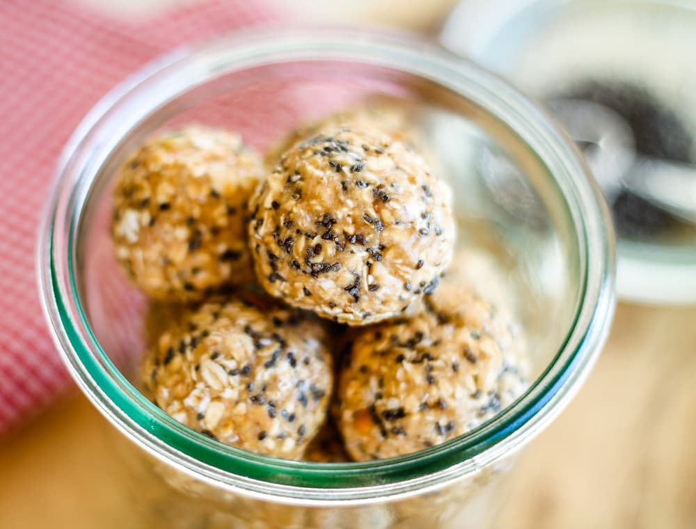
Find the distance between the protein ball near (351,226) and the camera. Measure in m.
0.19
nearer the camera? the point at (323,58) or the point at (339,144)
point at (339,144)
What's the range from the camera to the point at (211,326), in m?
0.20
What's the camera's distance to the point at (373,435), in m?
0.20
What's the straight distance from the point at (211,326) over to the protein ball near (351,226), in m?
0.04
